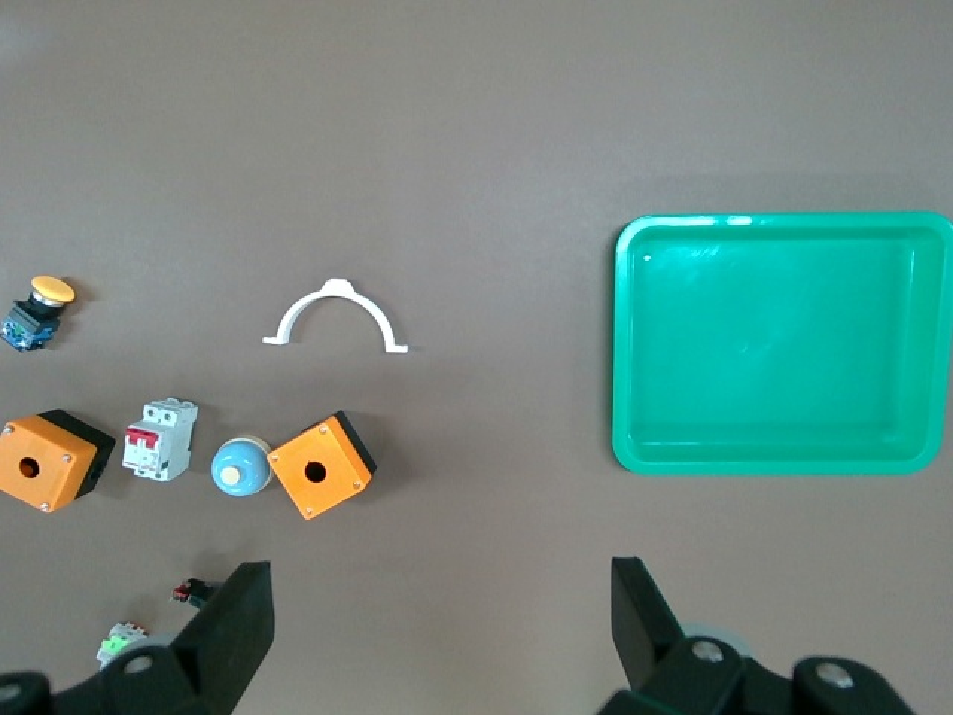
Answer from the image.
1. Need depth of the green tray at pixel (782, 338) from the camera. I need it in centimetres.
59.6 cm.
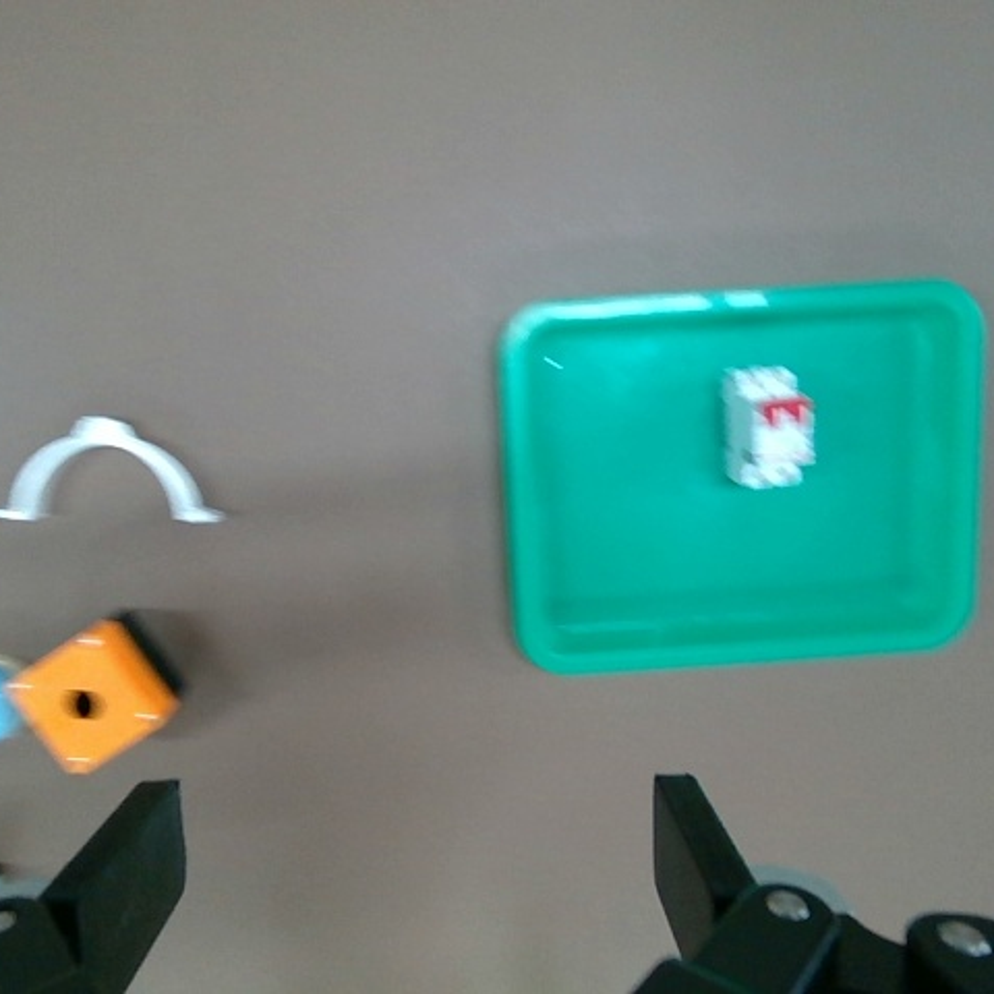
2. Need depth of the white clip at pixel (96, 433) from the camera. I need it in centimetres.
56.2 cm.
